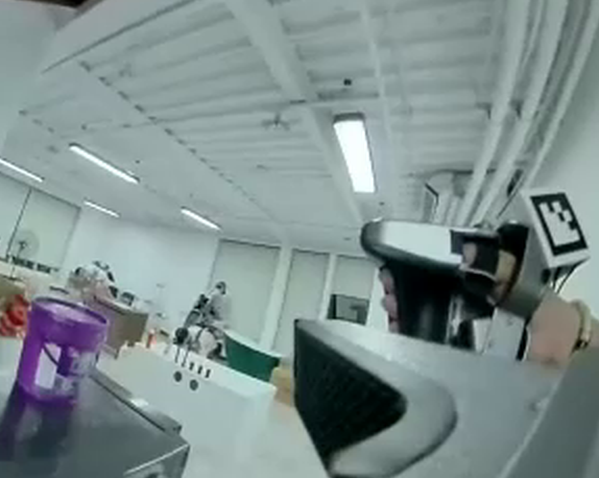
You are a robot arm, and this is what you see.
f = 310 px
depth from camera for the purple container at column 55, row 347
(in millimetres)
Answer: 441 mm
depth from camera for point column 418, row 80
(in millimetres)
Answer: 2180 mm
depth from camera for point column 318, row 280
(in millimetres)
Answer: 6758 mm
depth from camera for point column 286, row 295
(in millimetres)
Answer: 6666 mm
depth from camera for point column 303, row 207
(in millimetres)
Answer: 5453 mm
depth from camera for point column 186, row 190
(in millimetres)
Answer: 5195 mm
